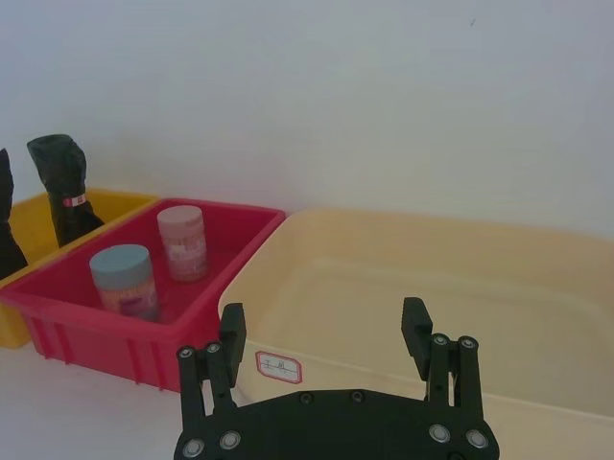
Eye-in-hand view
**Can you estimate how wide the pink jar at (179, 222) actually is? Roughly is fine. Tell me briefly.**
About 4 centimeters, judging by the image.

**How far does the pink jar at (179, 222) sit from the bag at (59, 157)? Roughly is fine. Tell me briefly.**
About 15 centimeters.

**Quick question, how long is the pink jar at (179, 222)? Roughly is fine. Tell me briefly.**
Maybe 9 centimeters.

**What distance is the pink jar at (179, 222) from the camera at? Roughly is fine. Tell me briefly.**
It's 41 centimeters away.

